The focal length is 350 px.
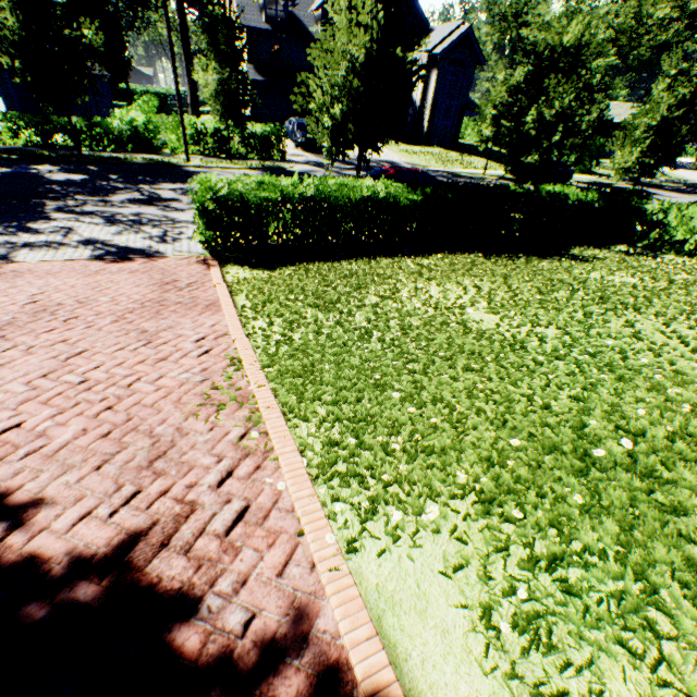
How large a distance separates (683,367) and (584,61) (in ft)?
41.2

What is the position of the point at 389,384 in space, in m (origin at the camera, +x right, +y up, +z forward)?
(0.48, -0.43, 4.13)

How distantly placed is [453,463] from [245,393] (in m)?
2.31

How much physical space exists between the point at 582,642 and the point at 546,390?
2.66 meters

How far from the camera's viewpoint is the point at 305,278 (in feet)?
24.8

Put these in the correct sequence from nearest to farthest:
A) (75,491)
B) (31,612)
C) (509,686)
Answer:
(509,686) < (31,612) < (75,491)

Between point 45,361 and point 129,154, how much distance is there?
20.1 meters

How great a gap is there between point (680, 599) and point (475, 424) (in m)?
1.80

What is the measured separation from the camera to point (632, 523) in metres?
2.25

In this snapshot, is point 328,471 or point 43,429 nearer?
point 328,471

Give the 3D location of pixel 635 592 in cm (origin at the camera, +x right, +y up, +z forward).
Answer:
(167, -142, 203)

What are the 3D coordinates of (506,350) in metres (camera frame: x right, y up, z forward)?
(2.26, -0.02, 4.97)

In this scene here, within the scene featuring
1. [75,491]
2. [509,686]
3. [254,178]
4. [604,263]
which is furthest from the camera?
[604,263]

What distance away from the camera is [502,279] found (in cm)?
814

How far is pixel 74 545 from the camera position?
2375 millimetres

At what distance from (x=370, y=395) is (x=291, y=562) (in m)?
1.95

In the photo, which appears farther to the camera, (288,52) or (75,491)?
(288,52)

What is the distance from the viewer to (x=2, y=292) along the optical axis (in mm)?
6129

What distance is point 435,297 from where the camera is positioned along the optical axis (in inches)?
270

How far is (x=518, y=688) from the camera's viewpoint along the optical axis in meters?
1.85

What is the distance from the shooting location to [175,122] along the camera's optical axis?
1953cm

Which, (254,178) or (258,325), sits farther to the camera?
(254,178)

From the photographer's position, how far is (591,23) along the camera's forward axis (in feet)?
38.8
